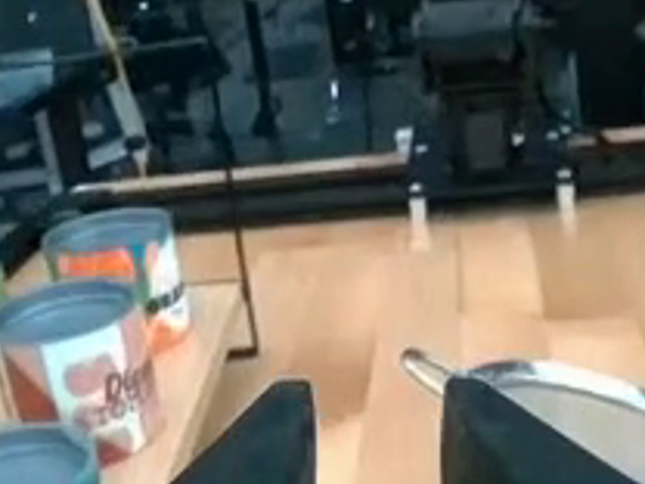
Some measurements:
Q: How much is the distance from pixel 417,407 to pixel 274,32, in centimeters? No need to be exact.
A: approx 292cm
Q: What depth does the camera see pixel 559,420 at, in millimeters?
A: Close to 401mm.
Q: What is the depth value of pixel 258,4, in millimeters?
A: 3264mm or so.
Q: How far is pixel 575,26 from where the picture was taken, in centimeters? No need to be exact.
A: Somewhere near 104cm.
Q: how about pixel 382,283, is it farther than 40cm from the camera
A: yes
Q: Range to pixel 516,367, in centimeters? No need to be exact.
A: 40cm, roughly.
